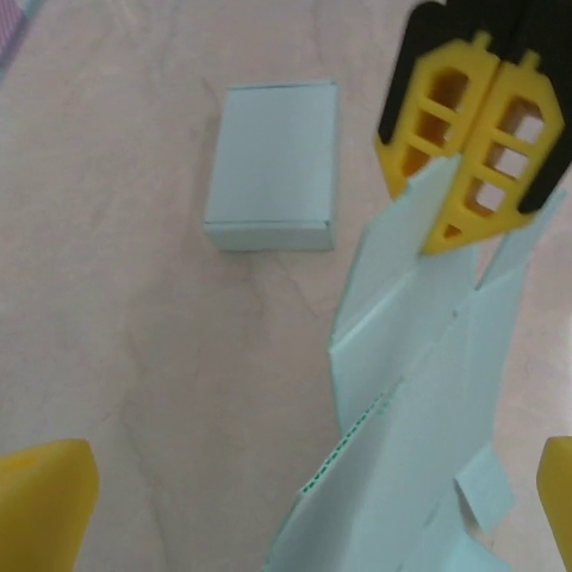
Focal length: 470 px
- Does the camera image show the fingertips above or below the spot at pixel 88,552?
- The fingertips appear above the spot at pixel 88,552 in the camera image.
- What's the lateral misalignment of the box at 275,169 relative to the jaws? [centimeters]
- For the box at 275,169: 3.0 centimeters to the left.
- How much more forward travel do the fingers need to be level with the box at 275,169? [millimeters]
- 324 millimeters in the pointing direction.
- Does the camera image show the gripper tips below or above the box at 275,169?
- In the camera image, the gripper tips are below the box at 275,169.
